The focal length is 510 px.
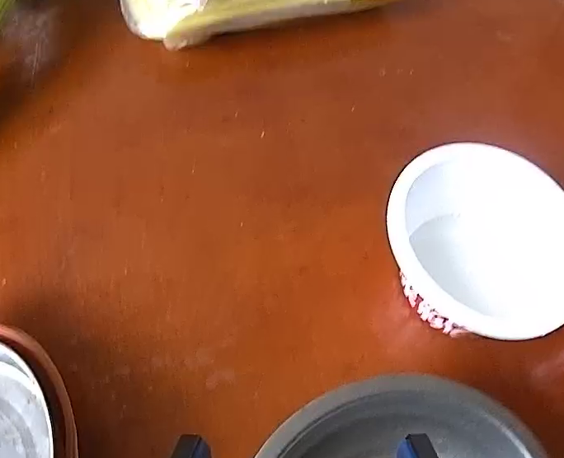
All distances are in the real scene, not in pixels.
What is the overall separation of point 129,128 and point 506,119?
26.7cm

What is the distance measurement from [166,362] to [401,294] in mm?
130

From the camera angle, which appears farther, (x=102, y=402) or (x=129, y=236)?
(x=129, y=236)

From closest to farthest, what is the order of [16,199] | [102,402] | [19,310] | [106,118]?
[102,402]
[19,310]
[16,199]
[106,118]

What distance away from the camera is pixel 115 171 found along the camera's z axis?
1.012 ft

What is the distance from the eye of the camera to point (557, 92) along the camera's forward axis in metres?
0.37

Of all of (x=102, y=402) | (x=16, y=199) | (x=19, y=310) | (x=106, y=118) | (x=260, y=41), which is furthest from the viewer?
(x=260, y=41)

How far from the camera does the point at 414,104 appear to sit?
346mm

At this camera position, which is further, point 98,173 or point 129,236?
point 98,173

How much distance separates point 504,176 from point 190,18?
22.9 centimetres

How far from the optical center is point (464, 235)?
281 millimetres

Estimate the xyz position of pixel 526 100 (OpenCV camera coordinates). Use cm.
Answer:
(18.9, -10.9, 36.0)

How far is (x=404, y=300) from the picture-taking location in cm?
26.6

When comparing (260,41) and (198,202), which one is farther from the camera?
(260,41)

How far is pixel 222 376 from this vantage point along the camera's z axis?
24.3cm

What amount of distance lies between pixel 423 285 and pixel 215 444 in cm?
12.3

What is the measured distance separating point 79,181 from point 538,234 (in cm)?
27.5

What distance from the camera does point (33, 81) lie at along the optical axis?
357 millimetres

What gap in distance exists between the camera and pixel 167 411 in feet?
0.76

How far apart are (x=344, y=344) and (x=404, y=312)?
0.04 meters

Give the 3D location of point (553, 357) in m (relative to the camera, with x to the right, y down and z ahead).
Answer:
(0.154, 0.069, 0.251)

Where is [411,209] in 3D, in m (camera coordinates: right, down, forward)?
(0.065, -0.011, 0.250)

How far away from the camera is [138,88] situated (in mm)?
348
